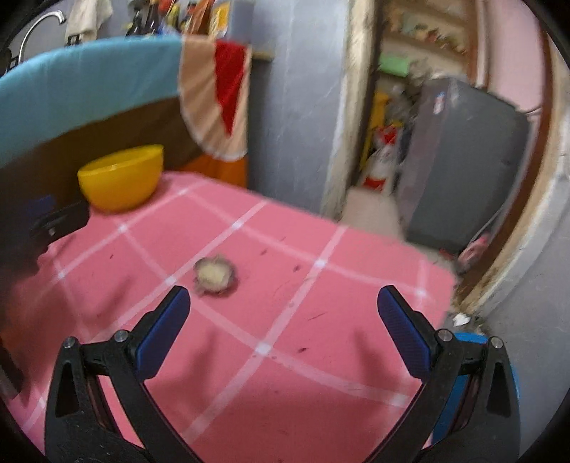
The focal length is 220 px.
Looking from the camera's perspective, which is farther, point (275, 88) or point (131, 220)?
point (275, 88)

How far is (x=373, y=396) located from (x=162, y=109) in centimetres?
44.8

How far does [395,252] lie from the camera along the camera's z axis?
21.5 cm

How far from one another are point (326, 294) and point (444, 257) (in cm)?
108.3

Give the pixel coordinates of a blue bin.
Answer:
(463, 385)

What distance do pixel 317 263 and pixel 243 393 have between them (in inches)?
5.32

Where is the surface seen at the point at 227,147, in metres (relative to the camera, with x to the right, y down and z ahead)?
(-0.122, -0.177, 0.464)

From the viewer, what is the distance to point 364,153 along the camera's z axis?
4.337 feet

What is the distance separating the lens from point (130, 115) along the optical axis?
0.248 m

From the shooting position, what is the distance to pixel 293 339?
143 millimetres

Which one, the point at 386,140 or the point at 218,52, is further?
the point at 386,140

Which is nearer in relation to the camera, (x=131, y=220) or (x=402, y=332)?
(x=402, y=332)

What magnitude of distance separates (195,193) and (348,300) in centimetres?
23.4

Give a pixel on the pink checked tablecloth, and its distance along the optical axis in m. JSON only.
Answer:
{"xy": [321, 338], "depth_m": 0.142}

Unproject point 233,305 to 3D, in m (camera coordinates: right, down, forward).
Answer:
(-0.039, 0.064, 0.165)

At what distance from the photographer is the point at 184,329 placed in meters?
0.139

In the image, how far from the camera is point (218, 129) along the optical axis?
42.2 cm

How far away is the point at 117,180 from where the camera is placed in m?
0.198

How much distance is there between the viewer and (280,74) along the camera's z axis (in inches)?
19.38
